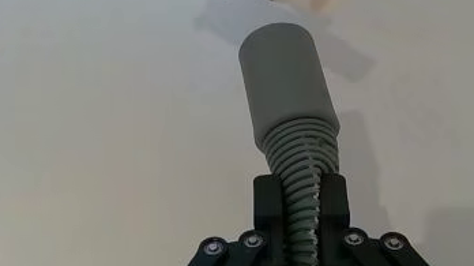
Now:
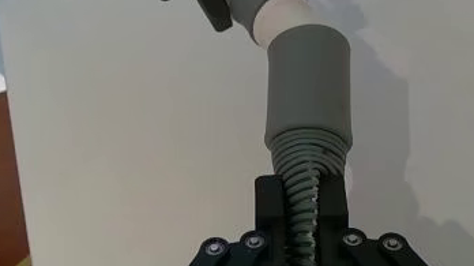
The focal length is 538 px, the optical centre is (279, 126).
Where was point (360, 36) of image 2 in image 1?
hidden
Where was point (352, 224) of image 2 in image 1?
hidden
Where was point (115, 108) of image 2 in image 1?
[43, 132]
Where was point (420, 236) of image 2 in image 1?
hidden
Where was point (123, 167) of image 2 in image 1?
[50, 186]
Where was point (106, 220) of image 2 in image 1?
[31, 235]
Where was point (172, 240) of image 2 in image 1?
[97, 253]
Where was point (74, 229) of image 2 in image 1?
out of view
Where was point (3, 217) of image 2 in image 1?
out of view
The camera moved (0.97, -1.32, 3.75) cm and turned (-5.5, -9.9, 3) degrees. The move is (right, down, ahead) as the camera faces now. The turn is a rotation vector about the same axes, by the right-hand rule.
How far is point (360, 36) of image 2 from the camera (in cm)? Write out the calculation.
Same point in image 1: hidden, so can't triangulate
Depth ≈ 28.8 cm
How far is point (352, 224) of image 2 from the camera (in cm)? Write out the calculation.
Same point in image 1: hidden, so can't triangulate
Depth ≈ 22.7 cm
